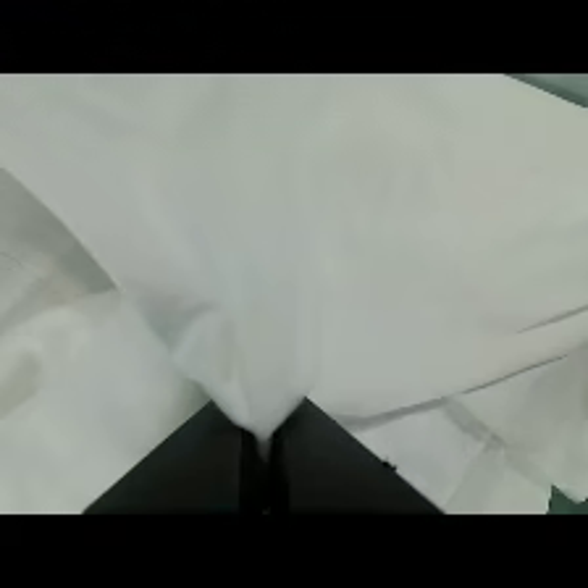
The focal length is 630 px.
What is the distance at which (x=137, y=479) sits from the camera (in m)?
0.119
